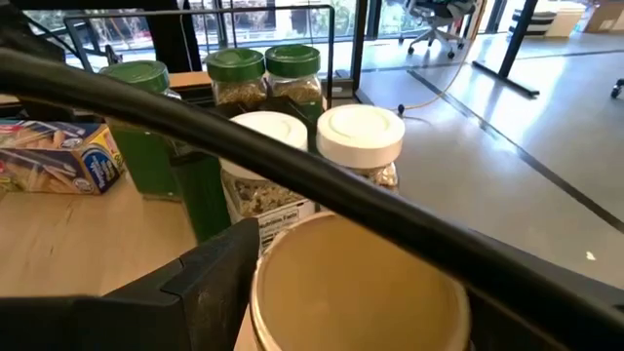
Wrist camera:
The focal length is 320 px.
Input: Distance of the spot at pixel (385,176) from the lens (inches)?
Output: 6.0
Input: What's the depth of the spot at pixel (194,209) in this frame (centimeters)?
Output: 20.1
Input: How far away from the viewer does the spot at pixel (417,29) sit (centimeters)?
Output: 314.0
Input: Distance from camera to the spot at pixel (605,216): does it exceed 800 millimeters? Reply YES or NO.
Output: YES
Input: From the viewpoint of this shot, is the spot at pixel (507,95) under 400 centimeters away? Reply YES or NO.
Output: YES
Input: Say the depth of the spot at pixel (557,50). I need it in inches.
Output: 129.2
